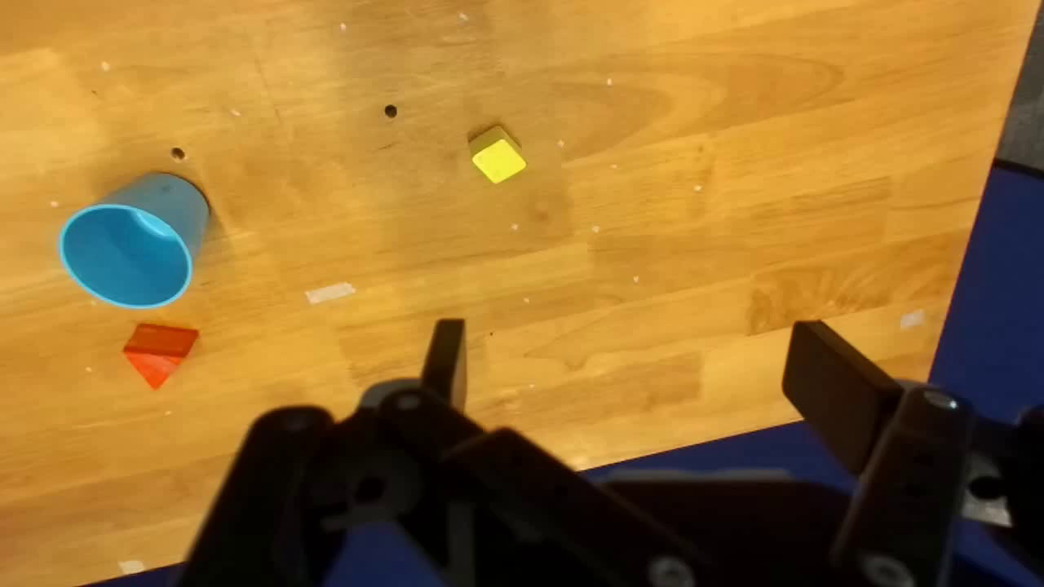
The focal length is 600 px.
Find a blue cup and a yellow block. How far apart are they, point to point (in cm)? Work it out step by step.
Blue cup: at (132, 237), depth ≈ 44.6 cm
Yellow block: at (498, 160), depth ≈ 44.7 cm
Offset in the image plane ≈ 27.9 cm
Depth offset = 44.7 − 44.6 = 0.1 cm
Straight-line distance = √(offset in the image plane² + depth offset²) = √(27.9² + 0.1²) = 27.9 cm
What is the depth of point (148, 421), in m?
0.548
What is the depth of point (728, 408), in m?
0.645
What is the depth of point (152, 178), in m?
0.426
